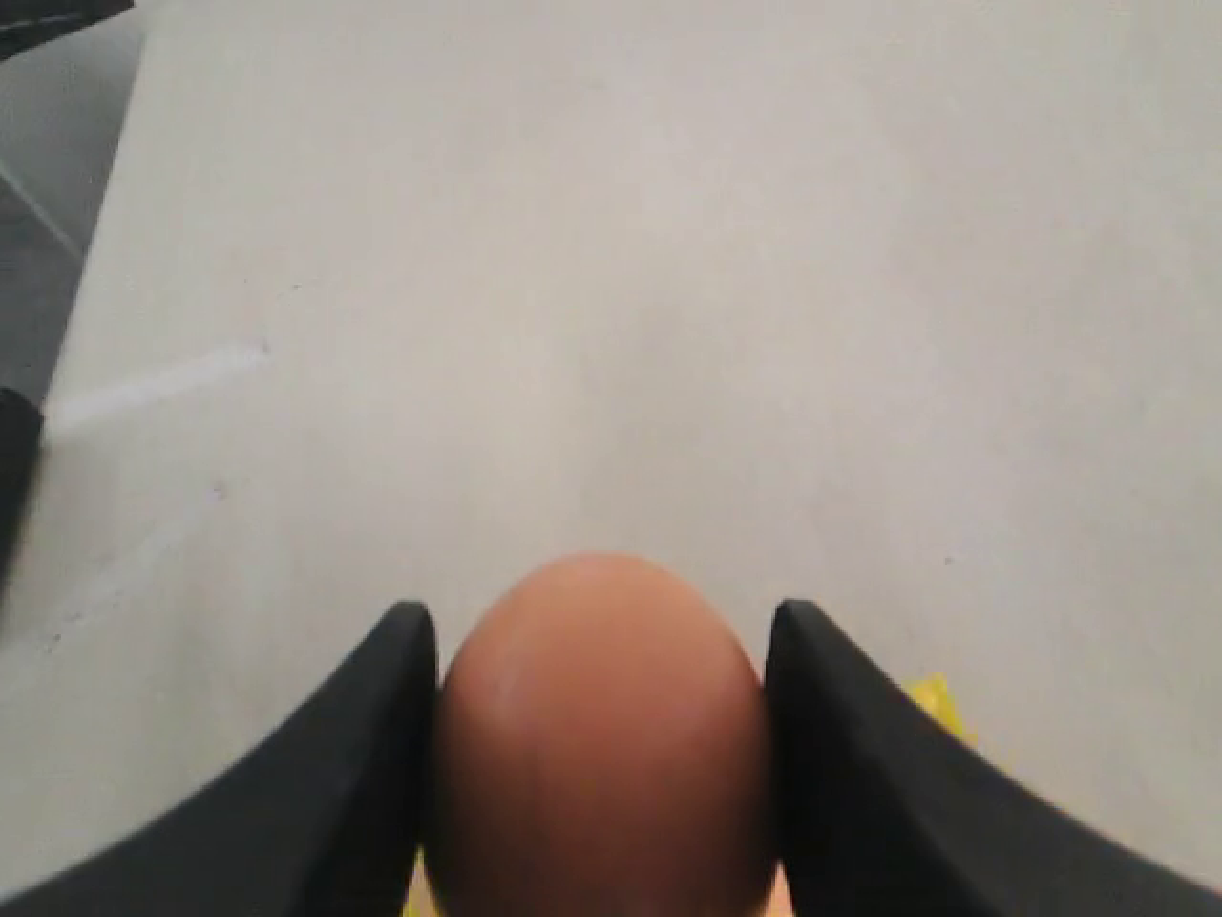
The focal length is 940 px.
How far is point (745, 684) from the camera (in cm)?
10.7
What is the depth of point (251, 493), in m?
0.369
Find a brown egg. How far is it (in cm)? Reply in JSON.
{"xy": [604, 753], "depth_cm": 9.6}
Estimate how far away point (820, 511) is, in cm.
30.4
